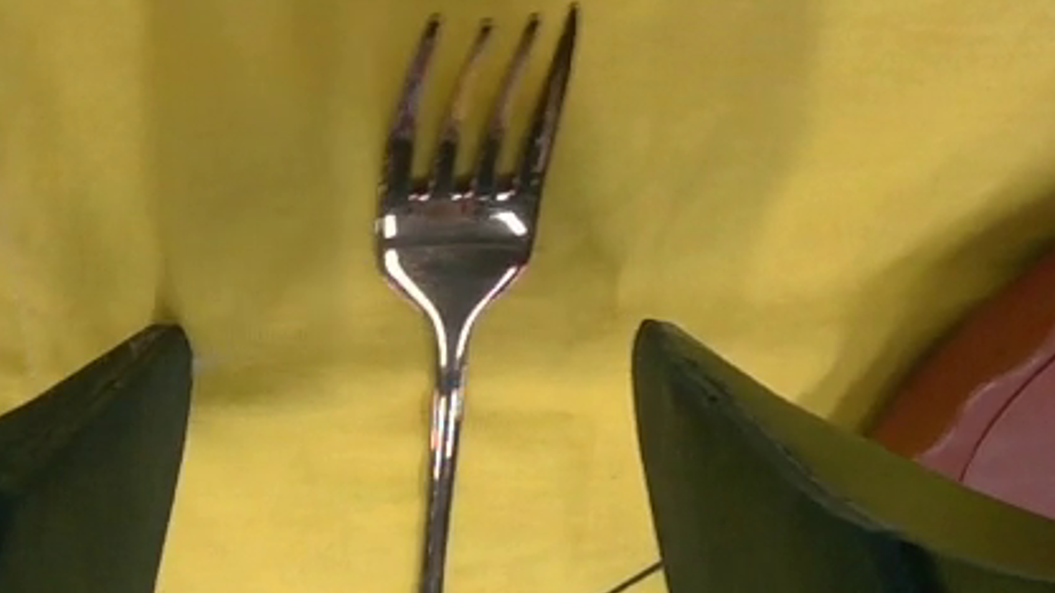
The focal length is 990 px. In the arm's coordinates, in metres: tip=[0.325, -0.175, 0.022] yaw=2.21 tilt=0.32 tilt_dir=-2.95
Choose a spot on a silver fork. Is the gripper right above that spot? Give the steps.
Silver fork: pixel (452, 229)
Going straight down, the gripper lands at: (404, 331)
Offset right in the picture ≈ 0.007 m
Offset up in the picture ≈ 0.019 m
Picture right, in the arm's axes = (cos(yaw), sin(yaw)) = (cos(2.21), sin(2.21)) = (-0.597, 0.803)
Picture up, in the arm's axes = (-sin(yaw), cos(yaw)) = (-0.803, -0.597)
Move = offset right × picture right + offset up × picture up = 0.007 × (-0.597, 0.803) + 0.019 × (-0.803, -0.597) = (-0.019, -0.006) m
New position = tip + move = (0.325, -0.175) + (-0.019, -0.006) = (0.306, -0.181) m
Distance to move = √((-0.019)² + (-0.006)²) = 0.01992 m
Lined up (within 0.02 m)? 0.01992 < 0.02, so yes
